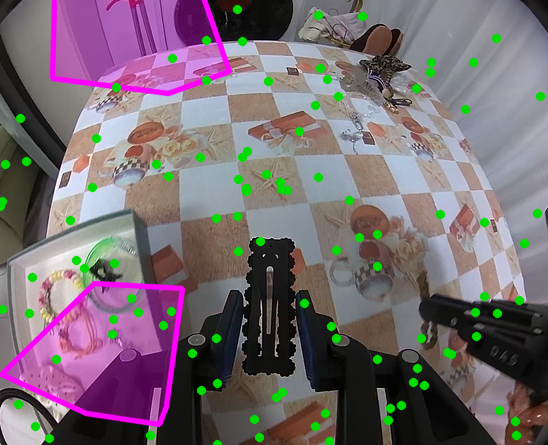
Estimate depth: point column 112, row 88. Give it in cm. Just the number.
28.5
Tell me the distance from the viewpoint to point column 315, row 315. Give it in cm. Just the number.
9.4
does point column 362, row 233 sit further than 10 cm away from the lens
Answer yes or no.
yes
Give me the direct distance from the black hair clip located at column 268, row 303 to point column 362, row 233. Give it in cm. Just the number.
15.4
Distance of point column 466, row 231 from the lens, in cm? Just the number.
26.7
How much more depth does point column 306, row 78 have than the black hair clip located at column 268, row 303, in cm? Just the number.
21.1
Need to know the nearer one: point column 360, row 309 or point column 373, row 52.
point column 360, row 309
